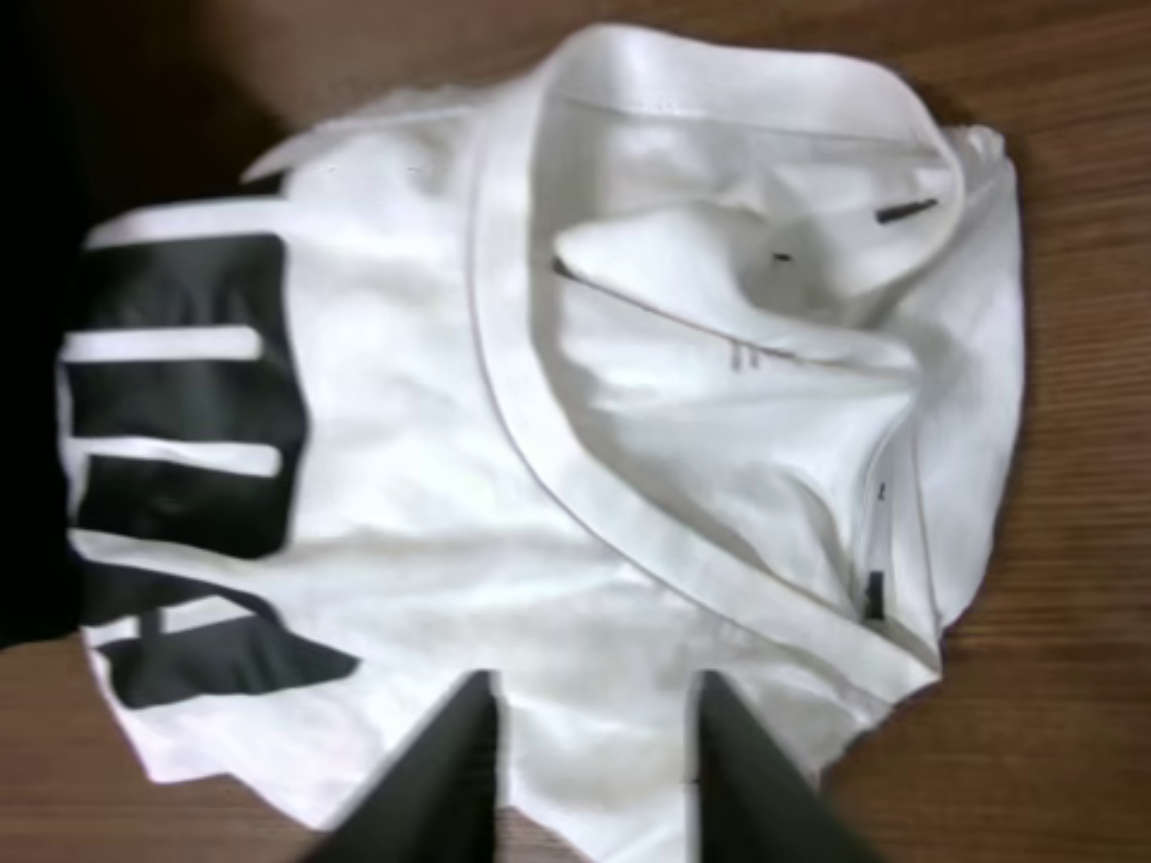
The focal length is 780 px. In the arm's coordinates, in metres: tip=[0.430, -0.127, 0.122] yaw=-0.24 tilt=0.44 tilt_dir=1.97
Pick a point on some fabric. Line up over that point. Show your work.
Fabric: pixel (545, 396)
Going straight down, the gripper lands at: (690, 562)
Offset right in the image ≈ -0.030 m
Offset up in the image ≈ 0.034 m
Image right, in the arm's axes = (cos(yaw), sin(yaw)) = (cos(-0.24), sin(-0.24)) = (0.971, -0.238)
Image up, in the arm's axes = (-sin(yaw), cos(yaw)) = (0.238, 0.971)
Move = offset right × image right + offset up × image up = -0.030 × (0.971, -0.238) + 0.034 × (0.238, 0.971) = (-0.021, 0.040) m
New position = tip + move = (0.430, -0.127) + (-0.021, 0.040) = (0.409, -0.087) m
Length of the move = √((-0.021)² + 0.040²) = 0.045 m
Lined up before moving (within 0.02 m)? 0.045 ≥ 0.02, so no
